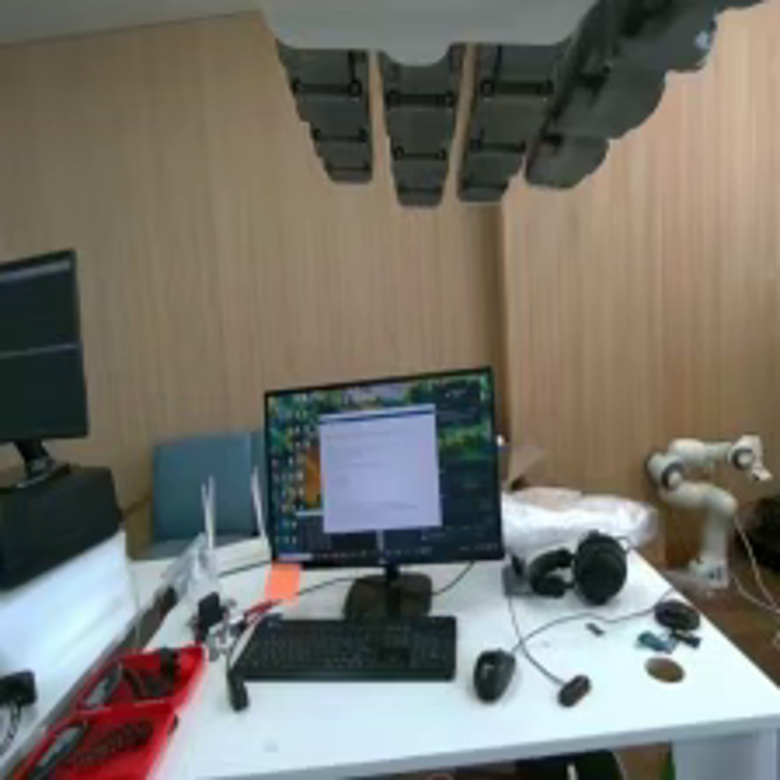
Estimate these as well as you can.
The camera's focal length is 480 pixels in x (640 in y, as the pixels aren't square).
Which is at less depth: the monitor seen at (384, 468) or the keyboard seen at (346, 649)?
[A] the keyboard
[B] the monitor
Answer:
A
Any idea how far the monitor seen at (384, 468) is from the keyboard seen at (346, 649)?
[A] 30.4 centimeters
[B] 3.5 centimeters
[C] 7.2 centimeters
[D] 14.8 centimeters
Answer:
A
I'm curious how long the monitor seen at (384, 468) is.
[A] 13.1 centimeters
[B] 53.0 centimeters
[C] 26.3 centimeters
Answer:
B
